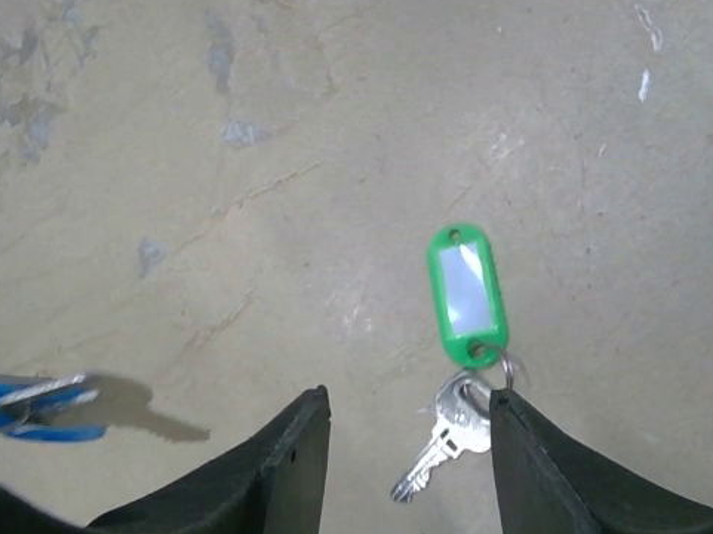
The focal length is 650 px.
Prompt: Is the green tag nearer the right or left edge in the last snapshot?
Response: right

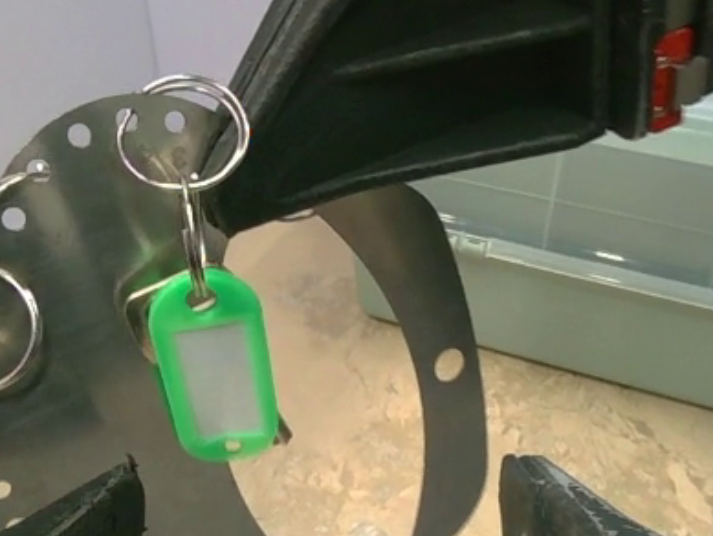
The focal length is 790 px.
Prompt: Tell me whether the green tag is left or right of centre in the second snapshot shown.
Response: left

